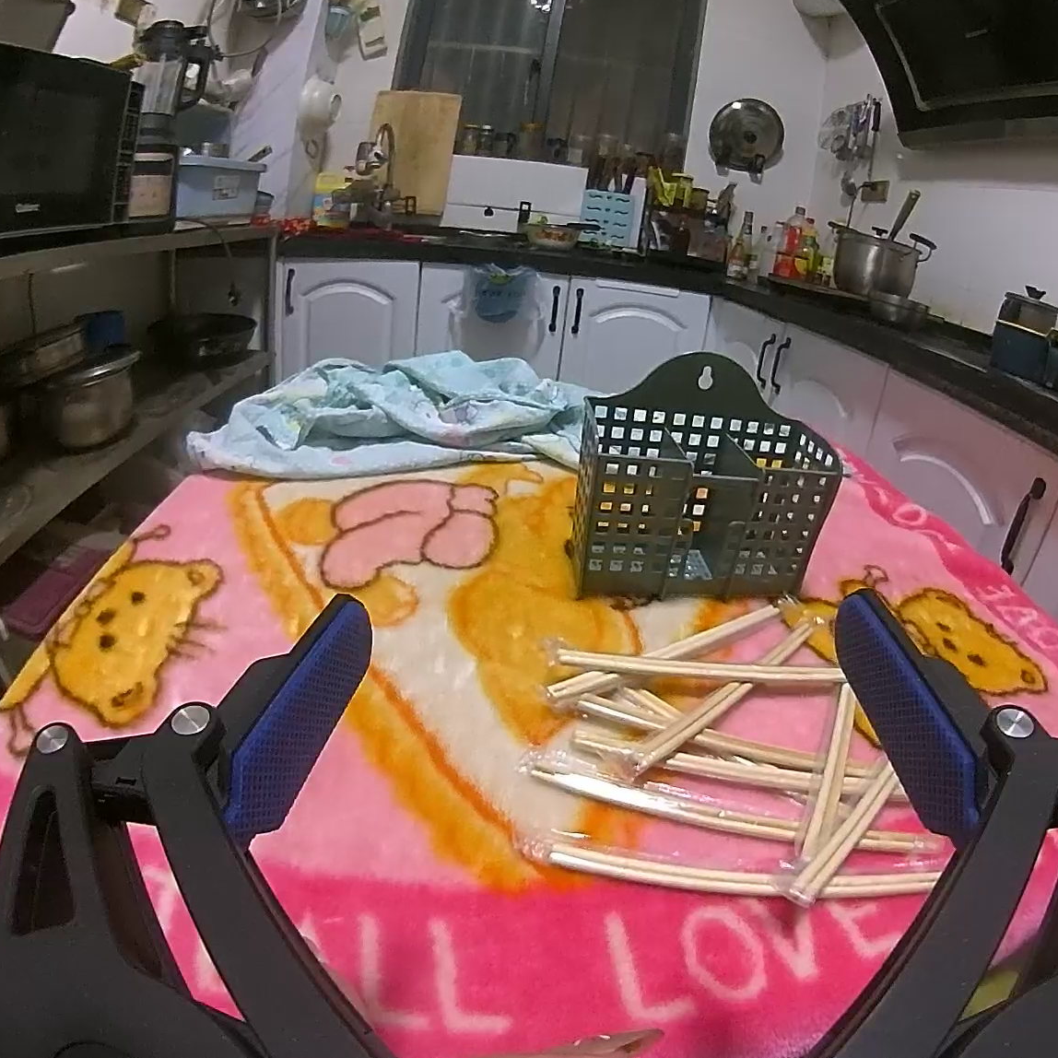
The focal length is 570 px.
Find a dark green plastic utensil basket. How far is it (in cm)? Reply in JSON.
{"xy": [705, 492], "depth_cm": 37.8}
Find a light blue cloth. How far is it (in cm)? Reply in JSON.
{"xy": [439, 409], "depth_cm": 61.8}
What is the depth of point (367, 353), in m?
1.496
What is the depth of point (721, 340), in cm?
154.1
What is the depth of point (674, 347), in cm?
162.4
